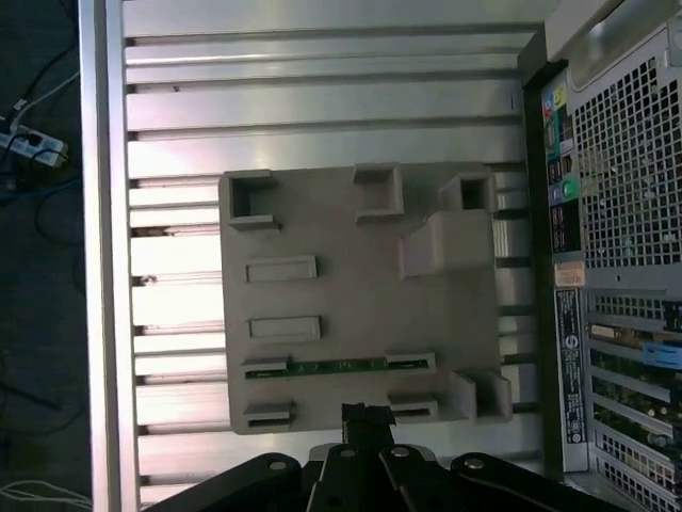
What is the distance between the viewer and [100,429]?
33.2 cm

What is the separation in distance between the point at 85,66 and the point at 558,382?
17.96 inches

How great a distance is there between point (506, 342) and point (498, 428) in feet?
0.227

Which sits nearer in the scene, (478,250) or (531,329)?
(478,250)

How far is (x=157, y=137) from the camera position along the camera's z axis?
13.65 inches

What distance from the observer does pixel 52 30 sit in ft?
3.867

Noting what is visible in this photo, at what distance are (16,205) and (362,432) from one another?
4.413ft

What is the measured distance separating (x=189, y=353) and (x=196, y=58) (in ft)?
0.796

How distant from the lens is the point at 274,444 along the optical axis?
337 millimetres

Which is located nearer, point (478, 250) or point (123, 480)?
point (478, 250)

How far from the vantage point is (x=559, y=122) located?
308 mm

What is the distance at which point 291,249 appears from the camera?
334 mm

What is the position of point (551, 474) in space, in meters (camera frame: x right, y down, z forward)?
(0.165, 0.165, 0.325)

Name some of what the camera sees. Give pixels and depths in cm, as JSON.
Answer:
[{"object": "grey fixture tray", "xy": [351, 288], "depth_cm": 33.4}]

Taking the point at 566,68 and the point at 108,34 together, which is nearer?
the point at 566,68

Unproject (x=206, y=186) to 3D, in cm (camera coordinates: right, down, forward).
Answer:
(-10.8, -6.2, 34.4)

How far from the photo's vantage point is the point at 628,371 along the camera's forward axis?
0.275 m

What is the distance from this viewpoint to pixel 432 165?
0.341 meters
